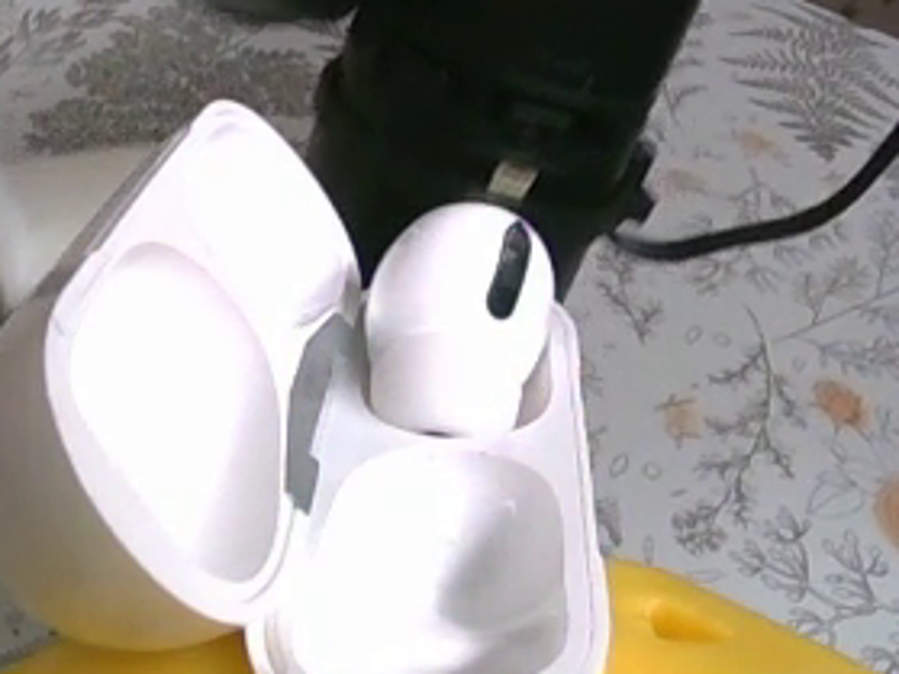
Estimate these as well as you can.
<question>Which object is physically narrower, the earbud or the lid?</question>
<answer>The earbud.</answer>
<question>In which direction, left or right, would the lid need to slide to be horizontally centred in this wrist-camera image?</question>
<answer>Right.</answer>
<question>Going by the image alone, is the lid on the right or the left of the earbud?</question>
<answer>Left.</answer>
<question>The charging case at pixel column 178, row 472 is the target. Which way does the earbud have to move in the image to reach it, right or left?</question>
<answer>Left.</answer>
